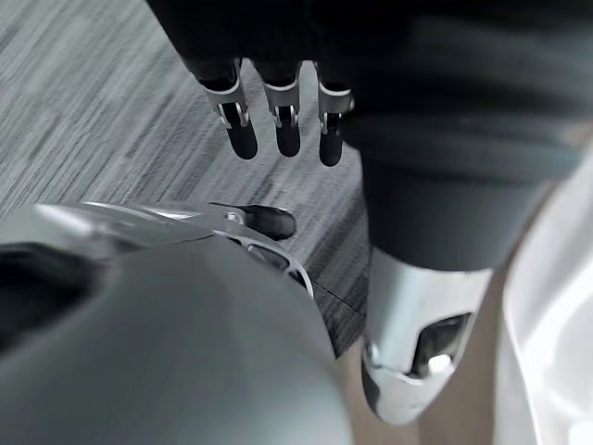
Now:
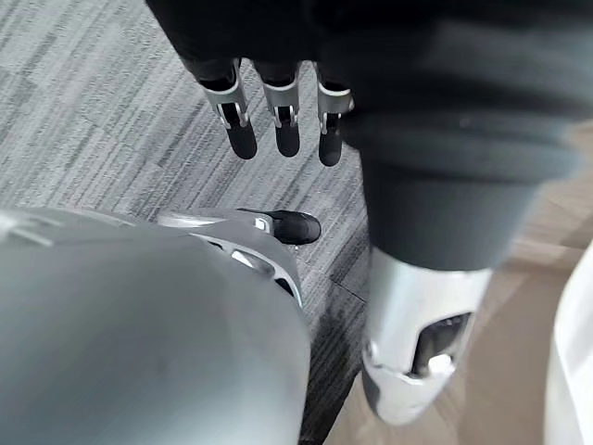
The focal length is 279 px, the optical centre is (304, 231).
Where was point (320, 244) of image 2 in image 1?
[295, 240]
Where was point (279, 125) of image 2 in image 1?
on the gripper
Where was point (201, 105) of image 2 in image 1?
[171, 96]
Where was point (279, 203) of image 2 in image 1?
[253, 198]
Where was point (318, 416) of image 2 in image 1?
hidden
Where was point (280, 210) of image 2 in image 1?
[253, 205]
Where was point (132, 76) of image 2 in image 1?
[100, 66]
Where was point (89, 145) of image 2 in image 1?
[54, 135]
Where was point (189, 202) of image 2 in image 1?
[159, 195]
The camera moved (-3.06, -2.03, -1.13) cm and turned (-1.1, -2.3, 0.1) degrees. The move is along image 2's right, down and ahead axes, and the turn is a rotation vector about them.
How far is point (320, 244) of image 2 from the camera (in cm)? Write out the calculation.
In image 1: (295, 240)
Lens distortion: small
Corrected for the turn = (295, 240) rotated by (1.1, 2.3, -0.1) degrees = (306, 235)
Disparity in x = 306 − 320 = -14 px
Pixels from centre = 306 − 304 = 2 px
Depth = (focal length × move right − pixels from centre × move ahead) / disparity = (279 × (-3.06) − 2 × (-1.13)) / (-14) = (-853.74 − (-2.26)) / (-14) = -851.48 / (-14) = 60.8 cm
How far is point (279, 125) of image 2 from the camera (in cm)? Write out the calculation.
In image 1: it moves with the camera, so can't triangulate
Depth ≈ 18.1 cm
